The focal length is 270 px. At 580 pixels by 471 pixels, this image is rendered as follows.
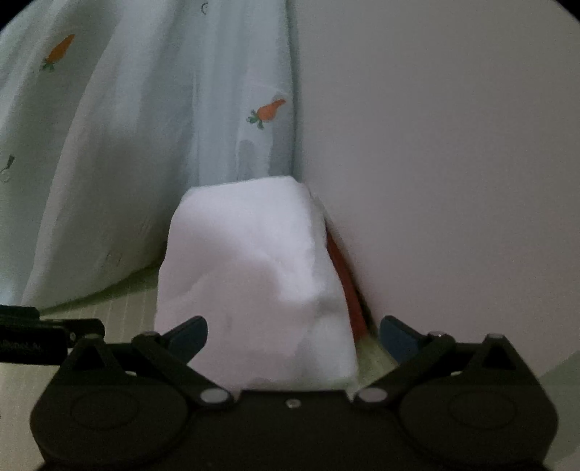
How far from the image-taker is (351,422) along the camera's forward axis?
1.82 inches

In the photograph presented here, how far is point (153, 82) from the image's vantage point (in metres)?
0.288

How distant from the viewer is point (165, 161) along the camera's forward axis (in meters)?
0.379

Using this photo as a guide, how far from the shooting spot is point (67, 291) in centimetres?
37.9

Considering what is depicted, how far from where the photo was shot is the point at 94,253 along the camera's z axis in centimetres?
38.5

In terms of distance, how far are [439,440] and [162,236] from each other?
50.8cm

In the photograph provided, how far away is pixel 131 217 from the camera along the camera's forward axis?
0.401 m

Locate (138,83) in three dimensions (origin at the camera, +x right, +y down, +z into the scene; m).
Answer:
(-0.226, -0.239, 0.278)

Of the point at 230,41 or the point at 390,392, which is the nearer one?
the point at 390,392

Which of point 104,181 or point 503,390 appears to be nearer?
point 503,390

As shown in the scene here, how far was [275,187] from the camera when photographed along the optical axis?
15.03 inches

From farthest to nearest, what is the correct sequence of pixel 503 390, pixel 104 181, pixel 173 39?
pixel 104 181 → pixel 173 39 → pixel 503 390

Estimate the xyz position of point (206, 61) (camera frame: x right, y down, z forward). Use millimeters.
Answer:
(-129, -272, 299)

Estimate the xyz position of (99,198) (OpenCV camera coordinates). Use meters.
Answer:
(-0.323, -0.086, 0.346)

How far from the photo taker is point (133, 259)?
44.4 centimetres

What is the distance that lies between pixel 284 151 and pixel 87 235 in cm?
37.1

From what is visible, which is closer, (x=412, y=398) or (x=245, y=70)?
(x=412, y=398)

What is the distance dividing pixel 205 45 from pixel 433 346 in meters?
0.424

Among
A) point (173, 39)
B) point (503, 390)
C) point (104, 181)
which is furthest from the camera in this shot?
point (104, 181)

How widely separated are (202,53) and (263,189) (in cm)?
23.1

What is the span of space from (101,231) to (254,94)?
1.121 feet

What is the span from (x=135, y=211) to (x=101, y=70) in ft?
0.815

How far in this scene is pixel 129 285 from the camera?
1.413 ft
